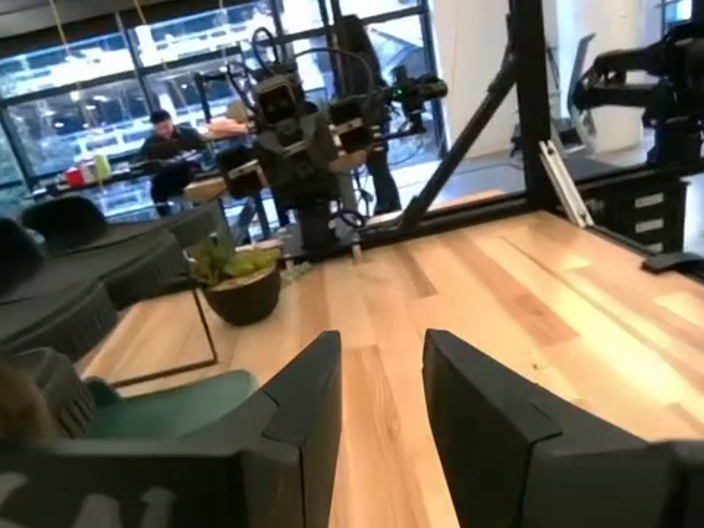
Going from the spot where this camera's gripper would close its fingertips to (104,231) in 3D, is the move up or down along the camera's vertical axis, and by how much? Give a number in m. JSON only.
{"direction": "up", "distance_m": 0.049}

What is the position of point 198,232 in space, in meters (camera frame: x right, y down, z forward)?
(-0.120, -0.025, 0.368)

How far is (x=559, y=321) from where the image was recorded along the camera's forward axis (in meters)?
0.458

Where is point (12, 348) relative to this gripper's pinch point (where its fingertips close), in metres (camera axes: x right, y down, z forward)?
(-0.148, 0.015, 0.081)

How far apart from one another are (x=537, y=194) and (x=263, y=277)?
0.475m

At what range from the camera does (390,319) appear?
53.3 cm

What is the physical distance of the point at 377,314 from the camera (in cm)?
55.2

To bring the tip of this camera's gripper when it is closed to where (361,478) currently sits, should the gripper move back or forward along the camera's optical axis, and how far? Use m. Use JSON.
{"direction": "forward", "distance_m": 0.212}

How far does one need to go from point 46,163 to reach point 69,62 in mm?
951

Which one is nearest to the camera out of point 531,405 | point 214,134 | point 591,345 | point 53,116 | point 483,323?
point 531,405

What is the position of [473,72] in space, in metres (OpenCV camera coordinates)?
(1.022, -1.621, 4.045)

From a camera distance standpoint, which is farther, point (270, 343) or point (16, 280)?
point (270, 343)

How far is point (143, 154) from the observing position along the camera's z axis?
4328 mm

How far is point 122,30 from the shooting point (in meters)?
4.232

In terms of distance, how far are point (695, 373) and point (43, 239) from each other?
1.668 feet

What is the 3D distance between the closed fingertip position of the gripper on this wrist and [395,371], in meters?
0.335

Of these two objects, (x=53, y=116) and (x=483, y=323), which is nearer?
(x=483, y=323)

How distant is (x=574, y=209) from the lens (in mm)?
698

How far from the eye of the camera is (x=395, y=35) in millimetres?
4194

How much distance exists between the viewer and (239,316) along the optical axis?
1.913 feet

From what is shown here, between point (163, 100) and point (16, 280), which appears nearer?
point (16, 280)

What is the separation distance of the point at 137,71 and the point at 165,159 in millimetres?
865

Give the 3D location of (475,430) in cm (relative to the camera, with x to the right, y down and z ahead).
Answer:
(2.0, 2.6, 7.5)

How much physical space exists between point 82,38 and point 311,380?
5204 mm

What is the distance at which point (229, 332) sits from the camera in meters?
0.585

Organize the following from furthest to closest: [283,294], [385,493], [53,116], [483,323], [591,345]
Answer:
1. [53,116]
2. [283,294]
3. [483,323]
4. [591,345]
5. [385,493]

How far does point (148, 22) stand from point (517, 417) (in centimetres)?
508.7
